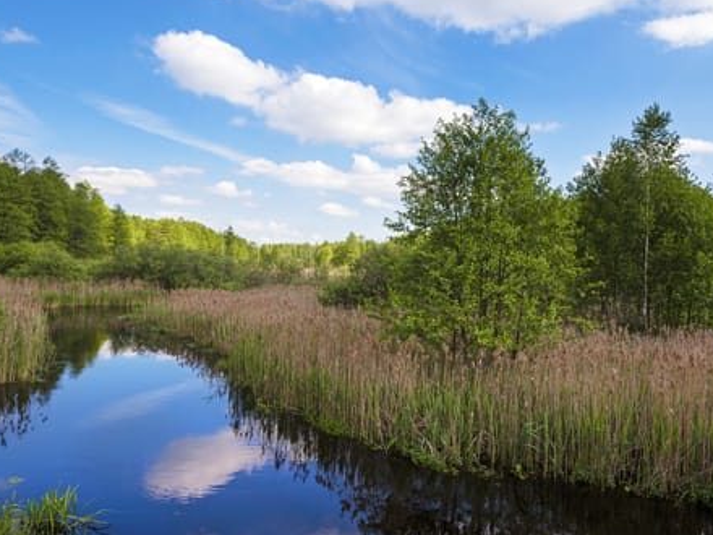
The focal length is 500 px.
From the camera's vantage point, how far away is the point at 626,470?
6387mm

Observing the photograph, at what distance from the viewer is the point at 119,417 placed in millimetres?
10579

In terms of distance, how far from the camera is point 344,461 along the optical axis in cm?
780

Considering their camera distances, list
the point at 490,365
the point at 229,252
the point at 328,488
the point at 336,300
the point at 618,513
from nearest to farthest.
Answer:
the point at 618,513
the point at 328,488
the point at 490,365
the point at 336,300
the point at 229,252

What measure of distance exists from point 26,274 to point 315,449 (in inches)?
1234

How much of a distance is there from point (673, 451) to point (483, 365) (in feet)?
10.5

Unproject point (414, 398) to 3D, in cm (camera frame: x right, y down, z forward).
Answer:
(93, 205, 787)

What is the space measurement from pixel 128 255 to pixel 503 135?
3150cm

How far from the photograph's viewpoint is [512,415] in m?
6.92

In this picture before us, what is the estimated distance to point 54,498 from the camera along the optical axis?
239 inches

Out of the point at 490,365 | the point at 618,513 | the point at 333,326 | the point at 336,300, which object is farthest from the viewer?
the point at 336,300

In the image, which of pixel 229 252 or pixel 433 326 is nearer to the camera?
pixel 433 326

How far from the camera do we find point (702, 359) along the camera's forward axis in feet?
24.9

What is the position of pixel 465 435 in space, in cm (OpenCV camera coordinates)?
(162, 245, 725)

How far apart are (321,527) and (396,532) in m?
0.89

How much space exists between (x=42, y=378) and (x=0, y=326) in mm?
1606

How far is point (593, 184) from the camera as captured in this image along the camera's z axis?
16008mm

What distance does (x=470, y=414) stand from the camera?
285 inches

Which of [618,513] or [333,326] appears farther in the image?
[333,326]

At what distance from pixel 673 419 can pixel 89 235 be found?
195 ft

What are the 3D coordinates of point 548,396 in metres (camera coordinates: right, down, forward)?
(2.74, 1.83, 6.92)

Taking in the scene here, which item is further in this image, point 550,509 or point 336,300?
point 336,300

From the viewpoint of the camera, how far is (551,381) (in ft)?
23.1
